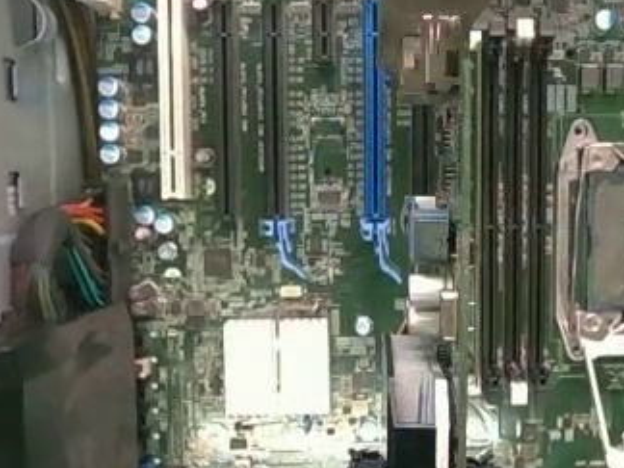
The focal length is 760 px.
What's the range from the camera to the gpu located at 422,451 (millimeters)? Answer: 130 millimetres
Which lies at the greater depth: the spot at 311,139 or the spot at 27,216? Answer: the spot at 311,139
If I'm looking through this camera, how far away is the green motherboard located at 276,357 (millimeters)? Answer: 323 millimetres
